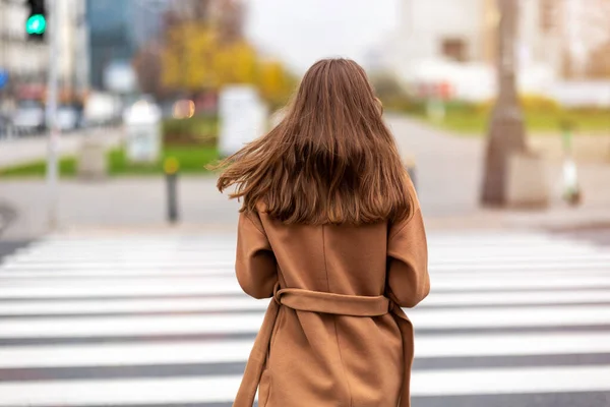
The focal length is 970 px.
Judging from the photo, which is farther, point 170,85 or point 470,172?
point 170,85

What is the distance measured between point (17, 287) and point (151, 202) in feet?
25.0

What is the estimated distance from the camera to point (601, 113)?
208 ft

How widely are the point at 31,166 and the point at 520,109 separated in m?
15.9

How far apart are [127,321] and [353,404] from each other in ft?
16.8

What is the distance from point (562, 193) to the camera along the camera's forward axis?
56.5ft

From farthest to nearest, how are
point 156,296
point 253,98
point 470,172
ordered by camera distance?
point 253,98
point 470,172
point 156,296

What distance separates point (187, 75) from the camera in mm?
55062

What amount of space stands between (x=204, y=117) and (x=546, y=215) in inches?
1452

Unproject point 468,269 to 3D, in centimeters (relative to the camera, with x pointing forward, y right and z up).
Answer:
(1005, 168, -68)

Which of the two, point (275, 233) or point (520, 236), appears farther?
point (520, 236)

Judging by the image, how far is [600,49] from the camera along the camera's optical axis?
249ft

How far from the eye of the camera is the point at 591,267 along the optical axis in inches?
401

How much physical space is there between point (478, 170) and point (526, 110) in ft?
159

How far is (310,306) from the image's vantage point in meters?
2.78

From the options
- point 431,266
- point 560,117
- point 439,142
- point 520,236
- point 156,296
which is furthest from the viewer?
point 560,117

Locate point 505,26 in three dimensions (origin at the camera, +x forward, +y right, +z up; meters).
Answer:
(15.35, 3.17, 2.78)

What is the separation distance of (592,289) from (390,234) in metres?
6.53

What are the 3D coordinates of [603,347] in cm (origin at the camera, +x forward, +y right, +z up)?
(662, 203, -98)

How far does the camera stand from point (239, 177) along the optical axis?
9.46 ft

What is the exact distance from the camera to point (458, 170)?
77.7ft

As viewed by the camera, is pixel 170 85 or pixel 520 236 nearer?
pixel 520 236

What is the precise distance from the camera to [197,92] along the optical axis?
6281cm
